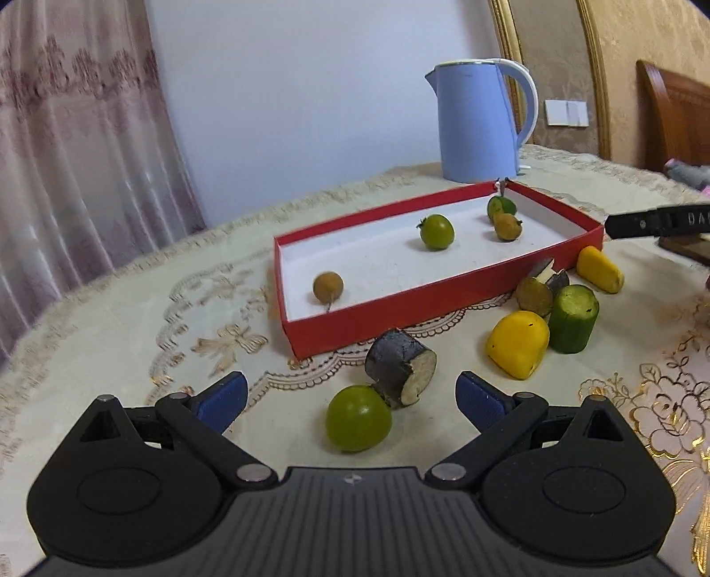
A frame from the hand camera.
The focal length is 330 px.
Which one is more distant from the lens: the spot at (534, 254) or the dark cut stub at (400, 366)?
The spot at (534, 254)
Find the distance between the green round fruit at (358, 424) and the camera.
5.9 inches
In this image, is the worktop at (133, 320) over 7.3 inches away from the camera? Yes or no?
Yes
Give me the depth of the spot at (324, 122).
42.9 inches
